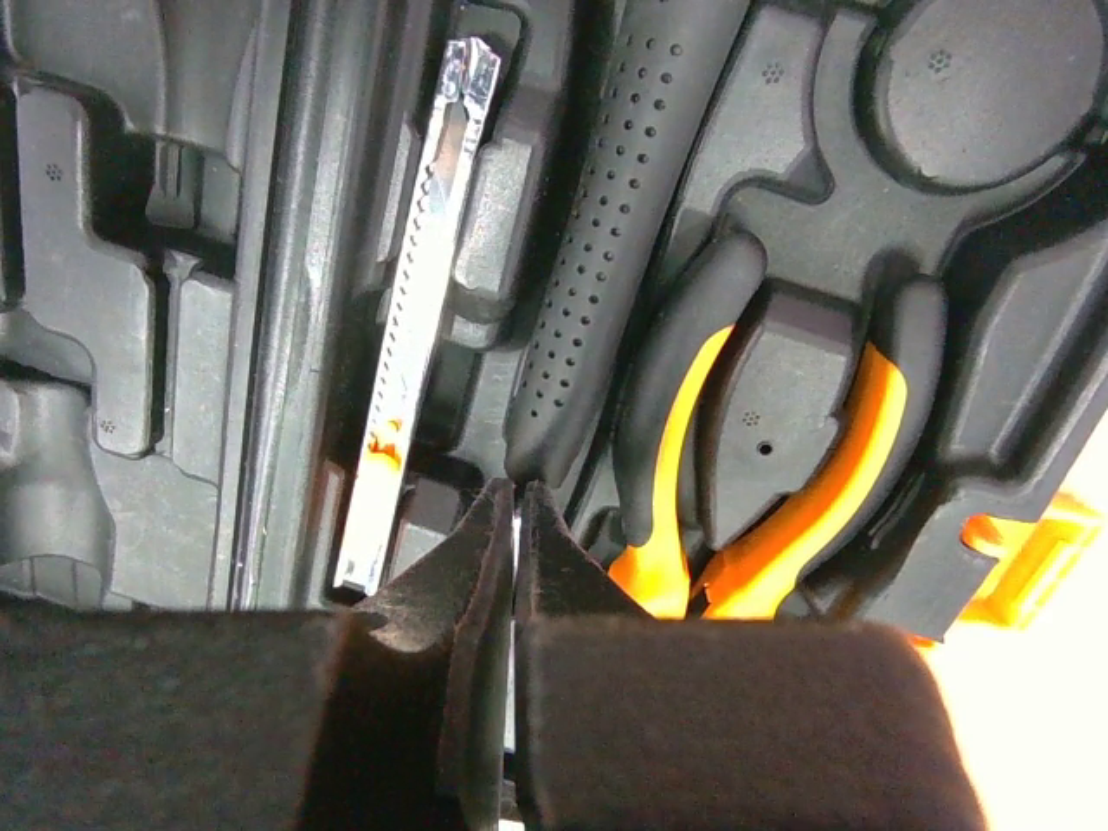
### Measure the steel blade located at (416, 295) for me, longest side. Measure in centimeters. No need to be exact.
Roughly 13 centimeters.

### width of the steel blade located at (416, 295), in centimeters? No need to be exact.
Best guess: 1 centimeter.

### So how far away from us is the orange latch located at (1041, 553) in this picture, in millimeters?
About 157 millimeters.

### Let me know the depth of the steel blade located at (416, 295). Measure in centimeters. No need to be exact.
About 14 centimeters from the camera.

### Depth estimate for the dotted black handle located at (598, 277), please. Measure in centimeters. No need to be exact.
Close to 13 centimeters.

